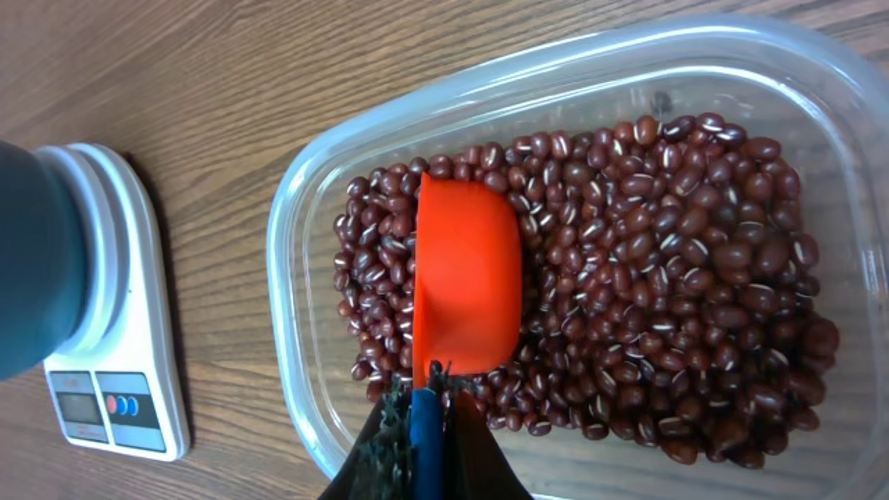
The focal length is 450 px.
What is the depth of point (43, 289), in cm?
24.9
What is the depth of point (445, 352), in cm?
12.7
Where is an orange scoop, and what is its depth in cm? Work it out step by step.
Position in the image: (467, 278)
Edge pixels: (465, 374), (471, 182)
Apparent span = sqrt((471 - 465)^2 + (374 - 182)^2) = 192 px
Actual span ≈ 5.7 cm
Depth = focal length * actual span / apparent span = 450 * 5.7 / 192 = 13.4 cm
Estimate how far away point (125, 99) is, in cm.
32.1
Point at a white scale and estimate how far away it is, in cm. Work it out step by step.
Position in the image: (113, 377)
Edge pixels: (78, 145), (124, 453)
Apparent span = sqrt((124 - 78)^2 + (453 - 145)^2) = 311 px
Actual span ≈ 21.6 cm
Depth = focal length * actual span / apparent span = 450 * 21.6 / 311 = 31.3 cm
